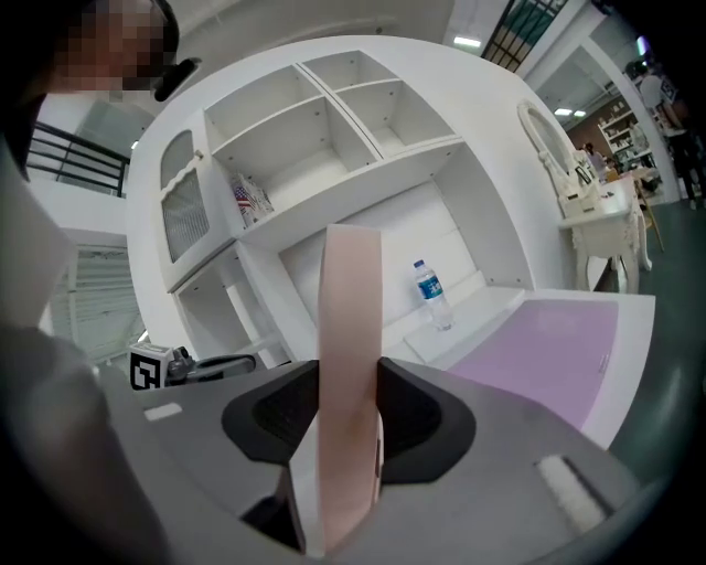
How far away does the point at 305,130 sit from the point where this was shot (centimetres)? approx. 45.1 cm
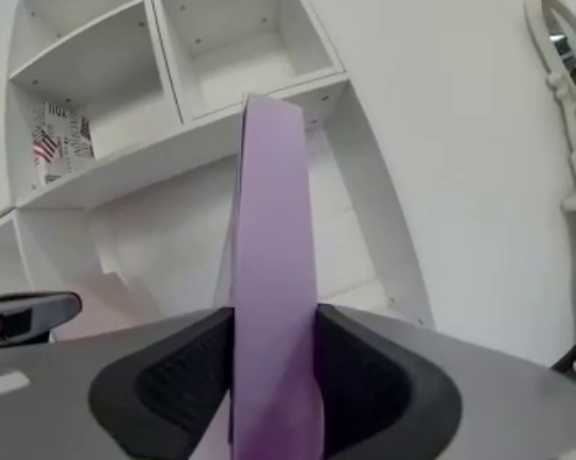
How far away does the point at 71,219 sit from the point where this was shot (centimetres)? approx. 50.2 cm
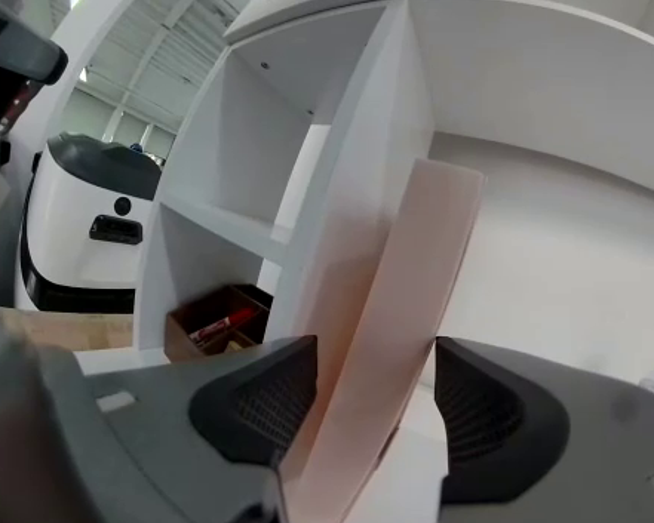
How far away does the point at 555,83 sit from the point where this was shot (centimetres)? approx. 11.1 cm
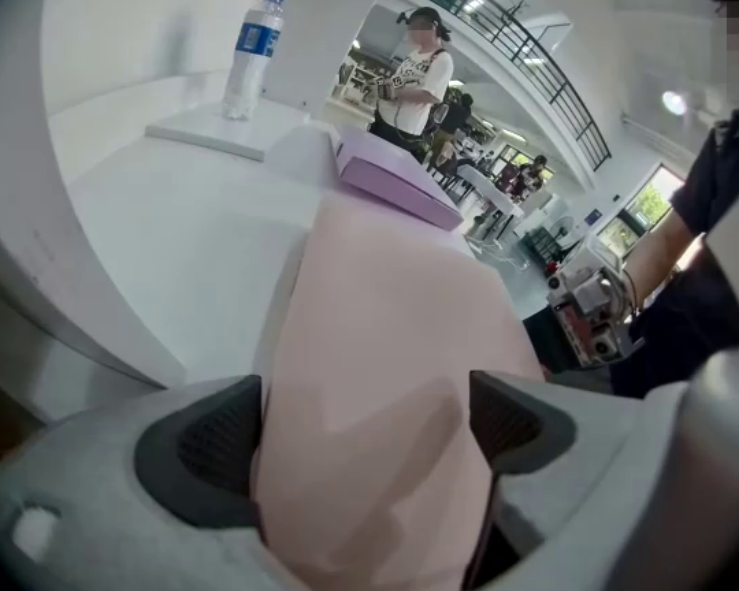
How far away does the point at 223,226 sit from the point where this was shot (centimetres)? approx. 15.2 cm
